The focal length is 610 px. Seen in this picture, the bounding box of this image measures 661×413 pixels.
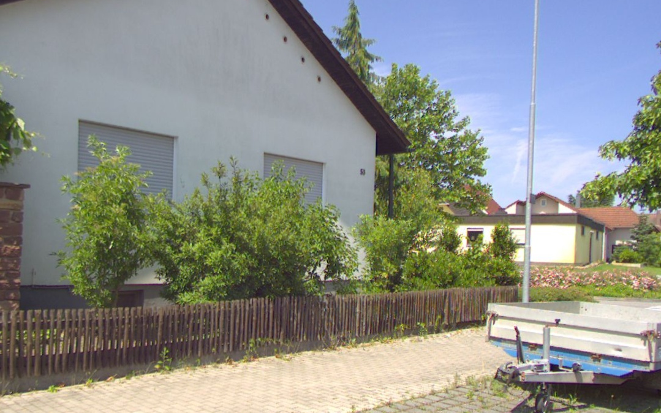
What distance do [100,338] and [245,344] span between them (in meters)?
2.09

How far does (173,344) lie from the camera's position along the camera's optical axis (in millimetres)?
6645

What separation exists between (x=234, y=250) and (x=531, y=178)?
8.48 m

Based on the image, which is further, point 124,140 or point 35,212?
point 124,140

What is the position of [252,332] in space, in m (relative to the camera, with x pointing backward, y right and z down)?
(-7.61, -1.00, 1.54)

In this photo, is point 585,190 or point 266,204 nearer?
point 266,204

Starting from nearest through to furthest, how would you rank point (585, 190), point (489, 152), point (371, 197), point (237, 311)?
point (237, 311)
point (585, 190)
point (371, 197)
point (489, 152)

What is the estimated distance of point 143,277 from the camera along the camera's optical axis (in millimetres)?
9657

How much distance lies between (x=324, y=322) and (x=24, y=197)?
4.65 m

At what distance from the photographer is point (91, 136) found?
9.15 m

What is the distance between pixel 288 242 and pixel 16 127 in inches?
151

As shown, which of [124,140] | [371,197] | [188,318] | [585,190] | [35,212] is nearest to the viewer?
[188,318]

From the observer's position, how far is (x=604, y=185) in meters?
10.4

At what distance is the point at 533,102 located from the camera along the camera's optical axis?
1441 cm

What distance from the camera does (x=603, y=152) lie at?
10864 mm

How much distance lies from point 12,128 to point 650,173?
29.5ft

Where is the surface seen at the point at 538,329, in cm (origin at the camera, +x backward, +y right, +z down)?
(-684, 216, 127)

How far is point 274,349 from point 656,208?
6.79 metres

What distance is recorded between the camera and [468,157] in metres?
31.5

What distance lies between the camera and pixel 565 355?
6551 millimetres

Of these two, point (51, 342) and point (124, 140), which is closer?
point (51, 342)

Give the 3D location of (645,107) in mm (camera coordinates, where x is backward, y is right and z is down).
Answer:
(-10191, 4631, -1387)

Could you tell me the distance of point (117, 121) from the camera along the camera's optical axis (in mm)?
9422
